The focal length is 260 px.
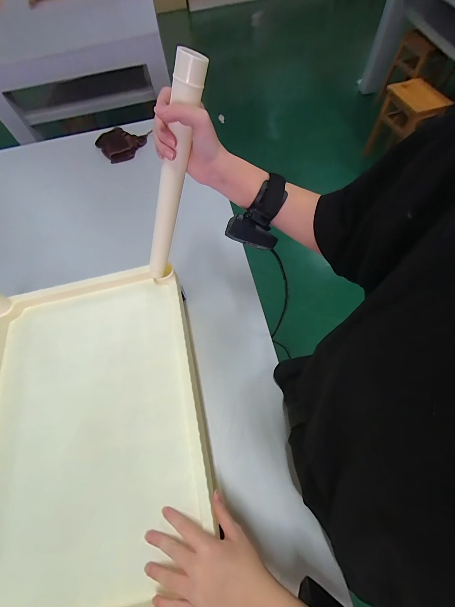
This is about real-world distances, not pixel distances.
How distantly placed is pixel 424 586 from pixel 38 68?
6.884 feet

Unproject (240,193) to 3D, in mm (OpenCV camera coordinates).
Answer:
(17, -144, 343)

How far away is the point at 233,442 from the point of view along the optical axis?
0.464 metres

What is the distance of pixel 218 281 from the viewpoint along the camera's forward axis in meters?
0.606

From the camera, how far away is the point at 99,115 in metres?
1.588

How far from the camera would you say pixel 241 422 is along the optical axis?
481 mm

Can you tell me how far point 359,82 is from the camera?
2.133 m

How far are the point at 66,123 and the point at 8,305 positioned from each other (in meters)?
1.664

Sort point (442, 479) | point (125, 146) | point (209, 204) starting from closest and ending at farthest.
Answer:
point (442, 479), point (209, 204), point (125, 146)

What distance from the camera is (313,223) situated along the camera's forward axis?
0.348 meters

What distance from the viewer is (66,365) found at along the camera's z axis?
45.5 centimetres

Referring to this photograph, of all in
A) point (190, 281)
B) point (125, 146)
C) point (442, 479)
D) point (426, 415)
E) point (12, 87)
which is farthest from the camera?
point (12, 87)

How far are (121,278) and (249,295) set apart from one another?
266 millimetres

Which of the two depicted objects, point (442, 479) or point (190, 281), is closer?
point (442, 479)

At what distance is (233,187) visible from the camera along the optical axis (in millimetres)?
337

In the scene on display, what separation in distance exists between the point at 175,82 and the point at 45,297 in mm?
411

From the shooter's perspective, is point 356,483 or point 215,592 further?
point 356,483

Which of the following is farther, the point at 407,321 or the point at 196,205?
the point at 196,205

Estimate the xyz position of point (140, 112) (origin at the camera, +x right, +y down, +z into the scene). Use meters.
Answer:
(-0.541, -1.184, 1.626)

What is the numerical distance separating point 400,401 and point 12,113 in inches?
79.69

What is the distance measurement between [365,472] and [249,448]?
19.6cm

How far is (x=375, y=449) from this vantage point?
334 mm

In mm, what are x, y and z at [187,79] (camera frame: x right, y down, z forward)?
(-39, -223, 261)
